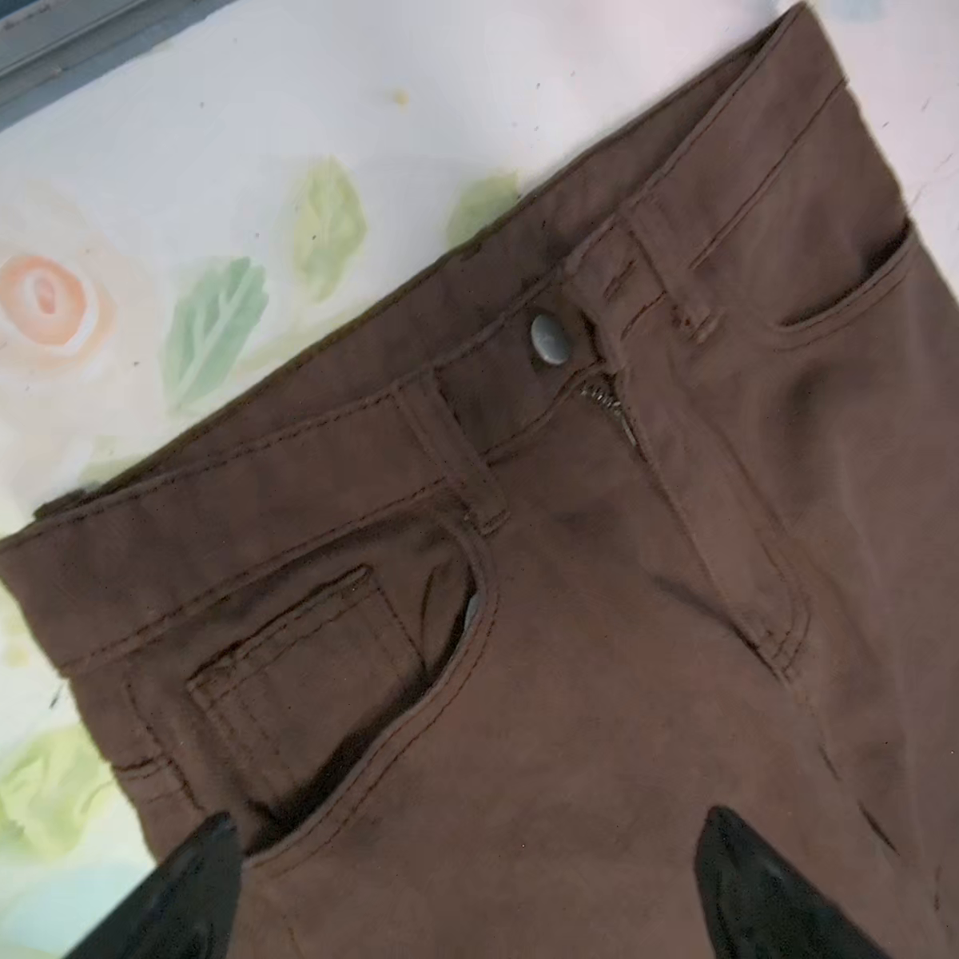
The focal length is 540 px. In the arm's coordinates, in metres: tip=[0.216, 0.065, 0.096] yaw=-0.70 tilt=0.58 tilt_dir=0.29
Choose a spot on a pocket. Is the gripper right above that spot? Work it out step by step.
Pocket: at (300, 664)
Going straight down, the gripper lands at: (374, 696)
Gap right in the picture ≈ -0.022 m
Gap up in the picture ≈ 0.011 m
Picture right, in the arm's axes = (cos(yaw), sin(yaw)) = (cos(-0.70), sin(-0.70)) = (0.765, -0.644)
Picture up, in the arm's axes = (-sin(yaw), cos(yaw)) = (0.644, 0.765)
Move = gap right × picture right + gap up × picture up = -0.022 × (0.765, -0.644) + 0.011 × (0.644, 0.765) = (-0.010, 0.023) m
Goal = tip + move = (0.216, 0.065) + (-0.010, 0.023) = (0.206, 0.088) m
Distance to move = √((-0.010)² + 0.023²) = 0.025 m
Lined up (within 0.02 m)? 0.025 ≥ 0.02, so no
